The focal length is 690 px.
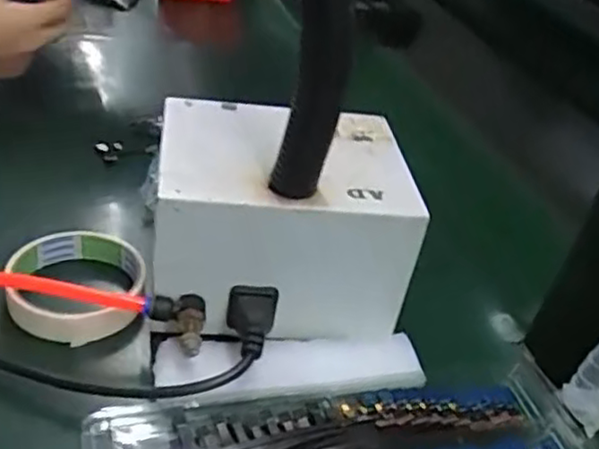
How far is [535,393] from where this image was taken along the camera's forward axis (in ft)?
1.376

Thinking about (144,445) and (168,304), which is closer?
(144,445)

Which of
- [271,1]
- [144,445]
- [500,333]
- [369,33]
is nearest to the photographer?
[144,445]

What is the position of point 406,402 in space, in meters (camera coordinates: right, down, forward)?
(0.061, 0.101, 0.395)

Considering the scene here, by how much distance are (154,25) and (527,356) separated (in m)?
0.573

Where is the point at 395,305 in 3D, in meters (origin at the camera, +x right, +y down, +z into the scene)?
(0.058, 0.049, 0.418)

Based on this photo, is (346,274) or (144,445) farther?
(346,274)

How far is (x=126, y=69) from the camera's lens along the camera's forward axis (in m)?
0.787

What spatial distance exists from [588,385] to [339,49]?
0.239 m

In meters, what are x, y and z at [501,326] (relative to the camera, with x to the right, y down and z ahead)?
(0.135, 0.068, 0.463)

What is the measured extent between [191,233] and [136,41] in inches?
18.87

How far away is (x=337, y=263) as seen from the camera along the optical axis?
15.80 inches

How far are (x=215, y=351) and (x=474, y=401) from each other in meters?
0.155

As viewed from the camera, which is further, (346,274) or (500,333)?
(500,333)

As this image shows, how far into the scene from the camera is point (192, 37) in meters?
0.816

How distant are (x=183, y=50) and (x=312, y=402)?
55.0cm

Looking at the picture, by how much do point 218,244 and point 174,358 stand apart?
0.250 ft

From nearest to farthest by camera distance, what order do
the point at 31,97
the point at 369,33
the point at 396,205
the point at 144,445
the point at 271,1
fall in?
the point at 144,445 < the point at 396,205 < the point at 31,97 < the point at 271,1 < the point at 369,33

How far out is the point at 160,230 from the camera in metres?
0.375

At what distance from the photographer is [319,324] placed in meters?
0.426

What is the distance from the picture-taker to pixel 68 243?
0.464 meters

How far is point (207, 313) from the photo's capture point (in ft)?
1.366

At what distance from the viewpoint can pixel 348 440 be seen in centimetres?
36.4
